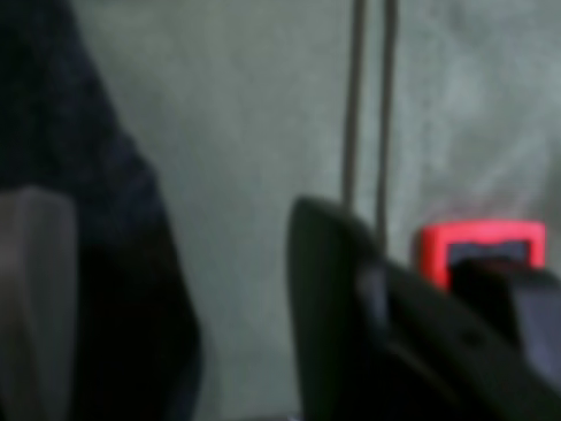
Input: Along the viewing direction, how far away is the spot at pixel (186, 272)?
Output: 15.1 cm
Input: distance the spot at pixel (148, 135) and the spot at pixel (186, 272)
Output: 3.4 cm
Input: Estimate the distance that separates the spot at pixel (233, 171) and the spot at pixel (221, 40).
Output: 3.0 cm
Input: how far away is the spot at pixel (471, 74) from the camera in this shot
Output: 16.7 cm
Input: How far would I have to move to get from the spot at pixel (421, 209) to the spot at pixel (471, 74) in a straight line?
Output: 3.4 cm
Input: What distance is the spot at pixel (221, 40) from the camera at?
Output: 15.2 cm
